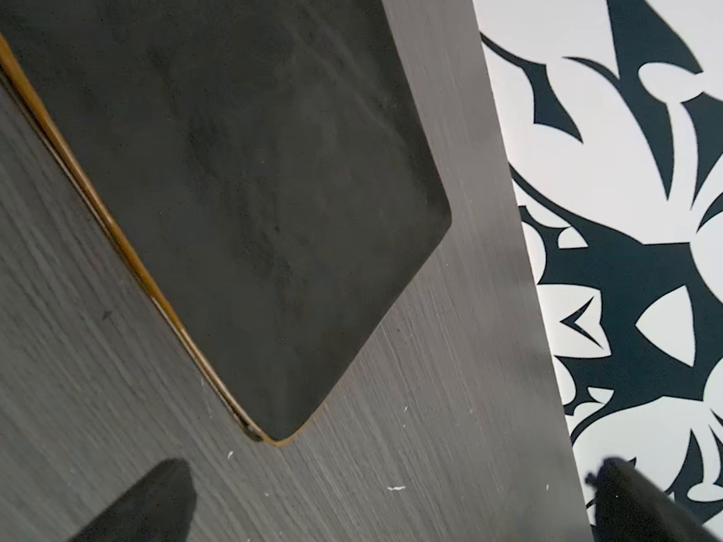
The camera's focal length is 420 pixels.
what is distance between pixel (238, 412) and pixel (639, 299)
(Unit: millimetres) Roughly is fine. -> 539 millimetres
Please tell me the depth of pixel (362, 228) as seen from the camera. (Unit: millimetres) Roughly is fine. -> 251 millimetres
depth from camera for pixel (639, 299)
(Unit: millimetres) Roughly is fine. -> 532 millimetres
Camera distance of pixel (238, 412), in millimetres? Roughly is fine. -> 190 millimetres
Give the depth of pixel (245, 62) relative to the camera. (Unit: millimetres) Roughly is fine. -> 194 millimetres
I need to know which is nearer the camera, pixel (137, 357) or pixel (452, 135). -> pixel (137, 357)
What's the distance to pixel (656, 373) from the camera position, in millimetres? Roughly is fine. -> 571 millimetres
